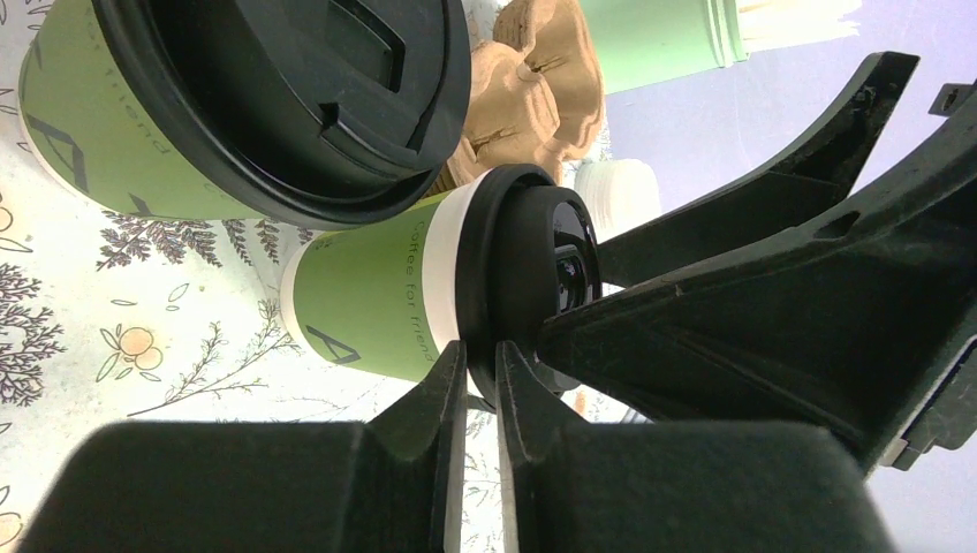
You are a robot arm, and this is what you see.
The gripper needs to line up with the black plastic lid at <303, 92>; what side-to-side move does that take?
a. right 1.2 in b. left 1.2 in
-> b
How far off are the gripper fingertips from the cup at <476, 265>?
a. 0.5 in b. 0.1 in c. 1.0 in d. 0.2 in
-> c
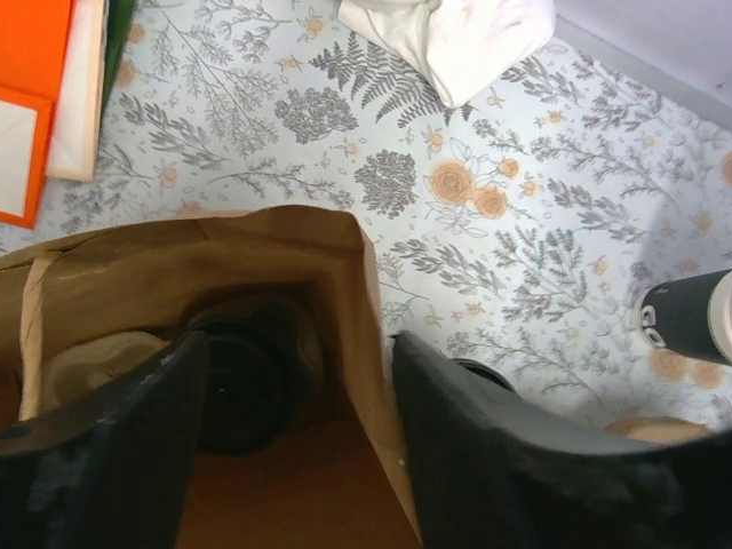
The gripper needs to line up with the cup at <707, 315>; what side-to-side move does that take?
a. left 12.1 in b. right 12.1 in
-> b
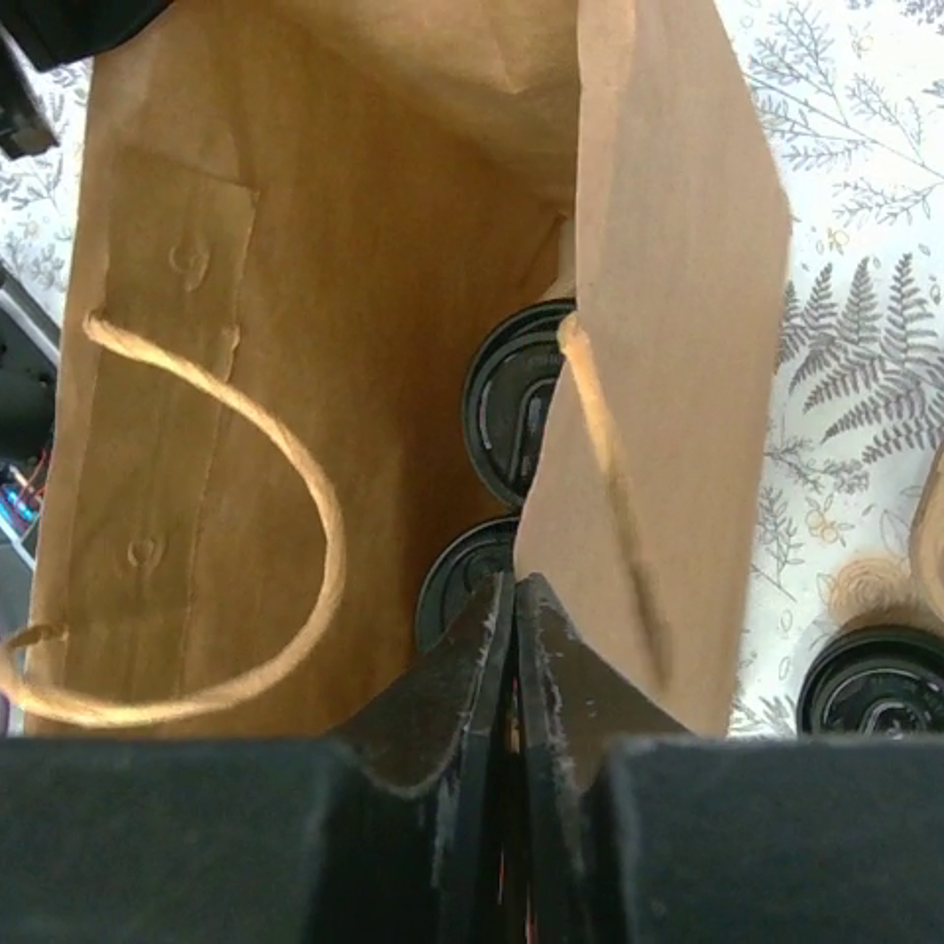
The gripper needs to line up with the black lid at <889, 687>; what side-to-side move does that take?
a. right 6.7 in b. left 6.7 in
-> a
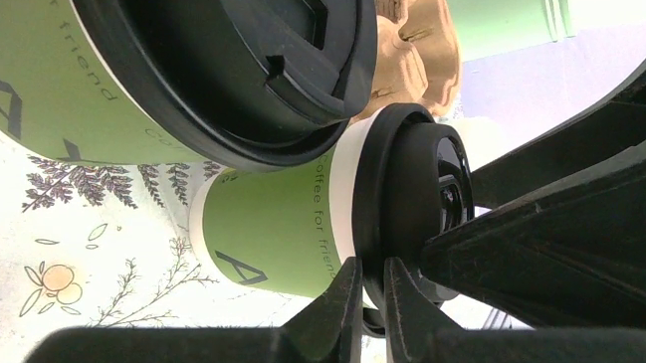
The gripper needs to line up with the cup at <148, 63>; what side-to-side move does that take?
a. left 1.7 in b. right 1.7 in
-> a
